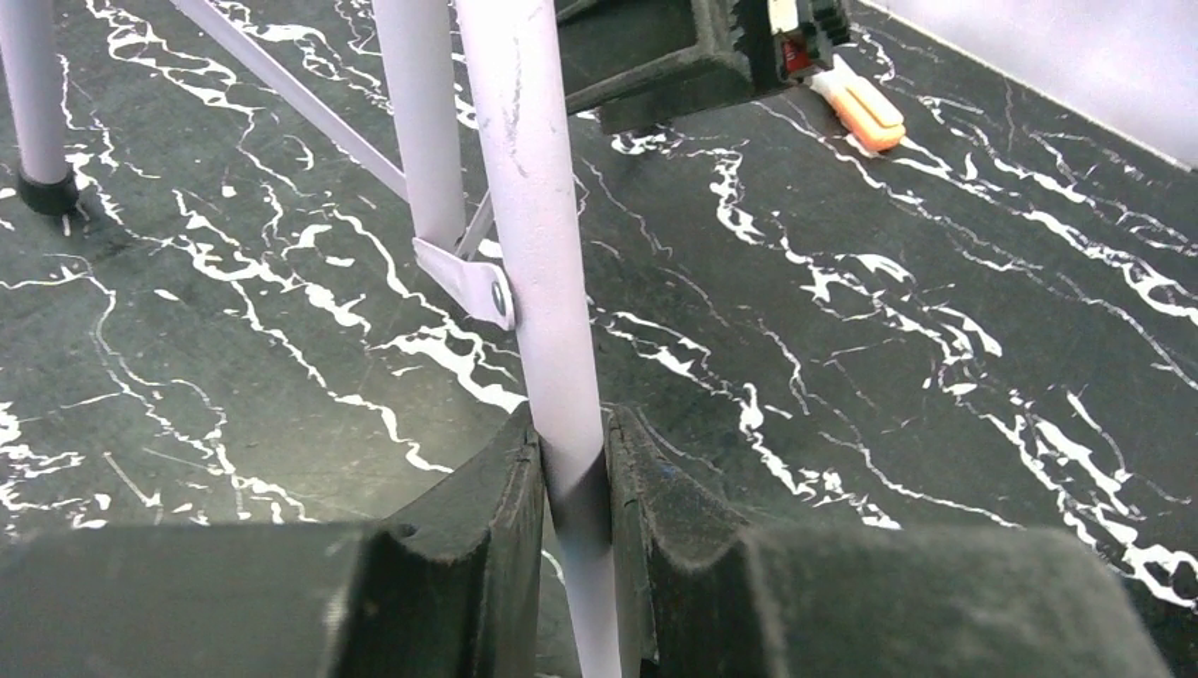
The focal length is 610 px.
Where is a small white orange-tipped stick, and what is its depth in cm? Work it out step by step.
Pixel: (862, 106)
Edges: (842, 120), (877, 89)
Size in the image = sqrt((877 - 842)**2 + (120 - 89)**2) = 47 px
Real size ~ 2.5 cm
Depth = focal length * real size / size in the image = 610 * 2.5 / 47 = 32.4 cm
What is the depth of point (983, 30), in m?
0.44
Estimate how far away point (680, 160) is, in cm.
32.4
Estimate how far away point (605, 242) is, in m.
0.29
